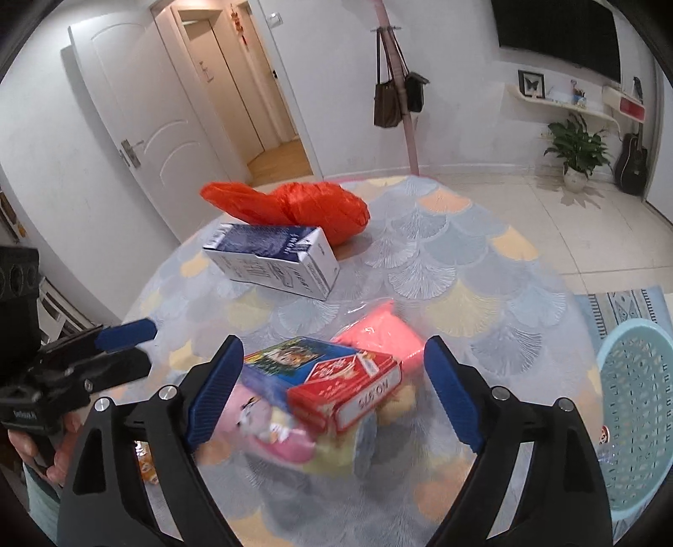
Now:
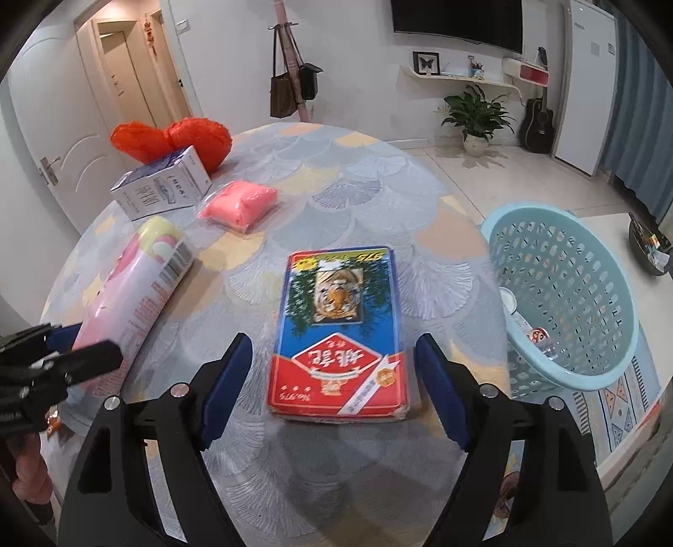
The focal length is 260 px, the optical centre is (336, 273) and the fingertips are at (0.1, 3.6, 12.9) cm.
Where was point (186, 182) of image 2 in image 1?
[313, 278]
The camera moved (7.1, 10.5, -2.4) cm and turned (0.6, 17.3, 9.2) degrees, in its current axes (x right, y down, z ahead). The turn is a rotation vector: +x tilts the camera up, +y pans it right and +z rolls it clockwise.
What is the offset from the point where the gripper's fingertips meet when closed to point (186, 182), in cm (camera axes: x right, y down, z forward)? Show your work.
Same point in image 1: (313, 278)
Lens distortion: too large to triangulate
Depth by eye ≈ 21.7 cm
Right of the camera ≈ -14.9 cm
Down from the camera ≈ -9.1 cm
From the fingertips = (right, down, depth) - fingertips = (-14.9, -9.1, 21.7) - (0.1, 3.6, 12.9) = (-15.0, -12.7, 8.8) cm
Would the fingertips close on that exact spot? no
